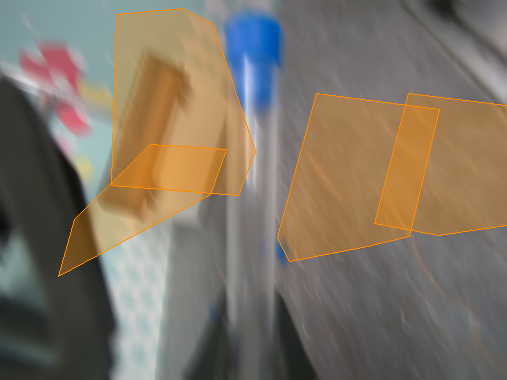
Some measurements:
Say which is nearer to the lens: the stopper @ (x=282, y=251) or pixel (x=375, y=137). Pixel (x=375, y=137)
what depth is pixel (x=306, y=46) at 14.3 inches
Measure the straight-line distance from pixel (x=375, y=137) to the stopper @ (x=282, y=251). 6.6 inches
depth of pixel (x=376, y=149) 8.8 inches
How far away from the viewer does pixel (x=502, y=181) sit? 5.8 inches
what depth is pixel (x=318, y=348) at 8.8 inches
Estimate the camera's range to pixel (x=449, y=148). 6.9 inches
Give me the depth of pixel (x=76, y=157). 25.3 inches
